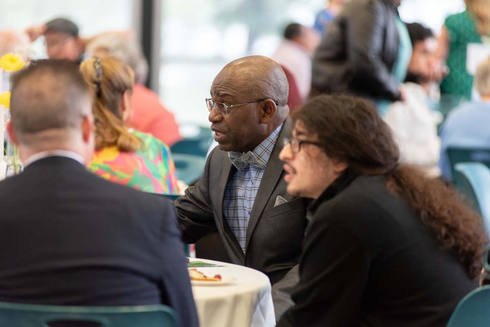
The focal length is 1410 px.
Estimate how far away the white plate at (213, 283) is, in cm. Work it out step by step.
Opposite edges: (190, 282), (236, 281)
Real size ≈ 13.0 cm
Size in the image = √((236 - 190)² + (282 - 281)²) = 46 px
Distance from the camera = focal length · real size / size in the image = 1410 · 13.0 / 46 = 398.5 cm
